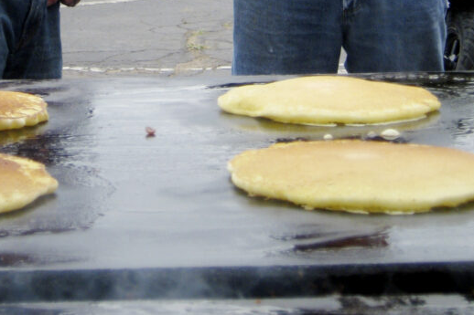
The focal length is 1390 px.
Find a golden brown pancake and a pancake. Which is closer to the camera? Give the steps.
Golden brown pancake: pixel (329, 101), depth ≈ 195.6 cm
Pancake: pixel (368, 175), depth ≈ 162.6 cm
Compare the depths: 162.6 < 195.6
Closer: pancake
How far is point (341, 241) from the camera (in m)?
1.492
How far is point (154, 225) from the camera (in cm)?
153.1
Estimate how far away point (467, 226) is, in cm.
152.2
